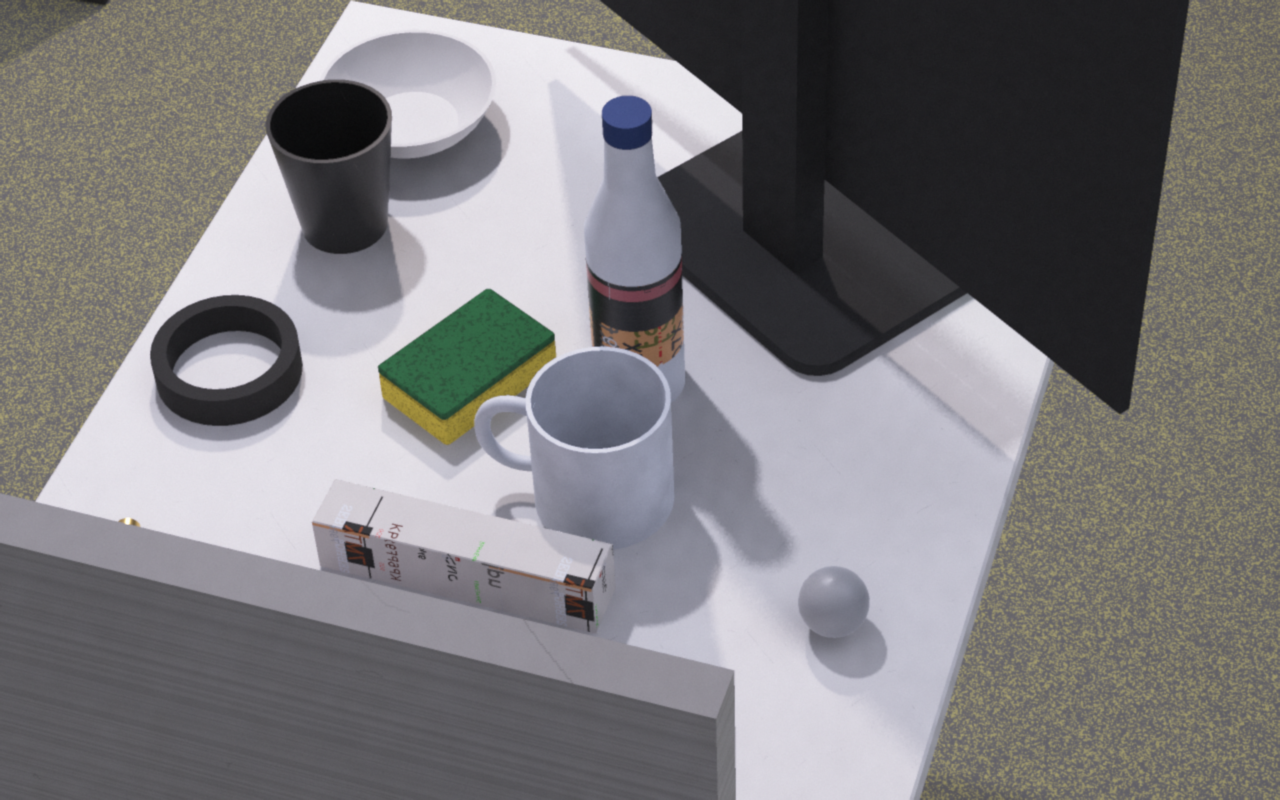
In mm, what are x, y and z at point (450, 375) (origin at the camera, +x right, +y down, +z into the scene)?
(-122, -16, 1723)

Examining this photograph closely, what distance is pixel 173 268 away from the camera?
9.174 feet

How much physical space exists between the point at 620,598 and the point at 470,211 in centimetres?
36.5

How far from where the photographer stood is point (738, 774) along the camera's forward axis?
5.056 feet

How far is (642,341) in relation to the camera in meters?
1.689

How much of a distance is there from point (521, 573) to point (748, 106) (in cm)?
36.2

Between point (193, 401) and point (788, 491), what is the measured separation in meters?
0.388

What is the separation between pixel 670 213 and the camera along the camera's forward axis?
1.642 m

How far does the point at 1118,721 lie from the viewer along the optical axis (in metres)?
2.362

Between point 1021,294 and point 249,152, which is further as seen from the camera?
point 249,152

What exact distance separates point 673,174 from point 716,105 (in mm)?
91

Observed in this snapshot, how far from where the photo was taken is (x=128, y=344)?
2.722 metres

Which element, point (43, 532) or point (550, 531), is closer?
point (43, 532)

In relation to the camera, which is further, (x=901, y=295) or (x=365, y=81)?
(x=365, y=81)

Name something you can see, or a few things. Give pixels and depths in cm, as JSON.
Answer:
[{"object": "bowl", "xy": [422, 85], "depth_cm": 195.7}, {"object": "monitor", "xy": [935, 155], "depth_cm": 164.4}]

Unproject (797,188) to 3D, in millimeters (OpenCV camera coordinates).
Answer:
(103, -138, 1751)

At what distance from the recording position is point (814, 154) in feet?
5.711

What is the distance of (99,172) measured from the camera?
290.3 centimetres
